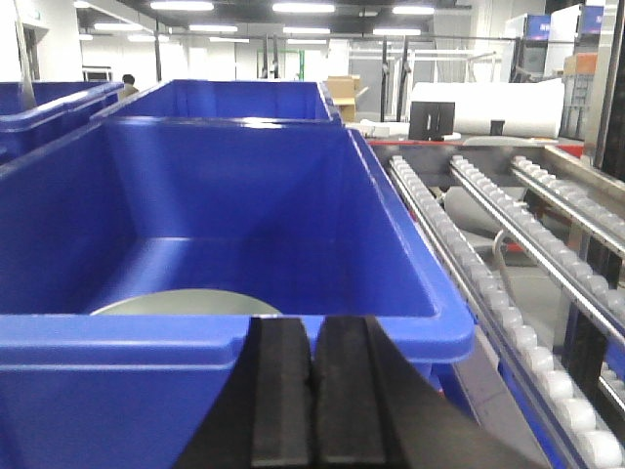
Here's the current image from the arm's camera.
Find the real distance, not the image one, between the surface at (63, 87) and the roller conveyor @ (535, 240).
0.82 meters.

What distance is the roller conveyor @ (535, 240) from the camera at?
0.77 meters.

From where this photo was taken, how far away is the surface at (37, 351)?
0.23 meters.

whats closer to the camera the surface at (509, 396) or the surface at (63, 87)
The surface at (509, 396).

